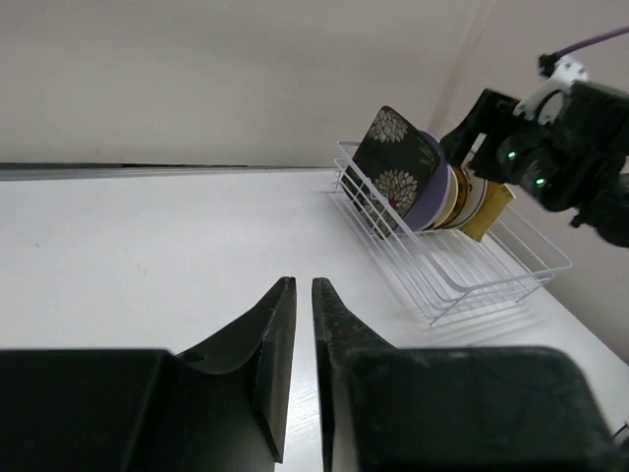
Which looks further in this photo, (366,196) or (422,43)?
(422,43)

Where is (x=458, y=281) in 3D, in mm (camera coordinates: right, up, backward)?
(274, -78, -745)

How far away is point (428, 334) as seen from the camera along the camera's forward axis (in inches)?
24.22

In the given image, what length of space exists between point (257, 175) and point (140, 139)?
9.21 inches

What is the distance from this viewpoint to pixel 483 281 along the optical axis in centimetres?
76.7

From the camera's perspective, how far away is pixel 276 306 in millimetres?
108

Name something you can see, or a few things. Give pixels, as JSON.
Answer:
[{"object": "thin white wire dish rack", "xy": [472, 280]}]

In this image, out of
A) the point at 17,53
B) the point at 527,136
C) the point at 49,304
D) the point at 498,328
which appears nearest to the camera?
the point at 527,136

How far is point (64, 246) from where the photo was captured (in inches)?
20.93

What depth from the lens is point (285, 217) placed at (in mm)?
730

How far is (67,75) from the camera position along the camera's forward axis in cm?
58.3

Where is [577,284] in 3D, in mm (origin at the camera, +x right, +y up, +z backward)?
(551, -91, -806)

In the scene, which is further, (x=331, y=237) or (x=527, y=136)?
(x=331, y=237)

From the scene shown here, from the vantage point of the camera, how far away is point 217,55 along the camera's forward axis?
66.9cm

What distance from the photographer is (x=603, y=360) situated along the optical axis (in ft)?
2.295

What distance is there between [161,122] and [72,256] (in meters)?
0.300

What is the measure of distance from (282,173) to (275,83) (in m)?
0.187

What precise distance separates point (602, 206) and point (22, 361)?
444 millimetres
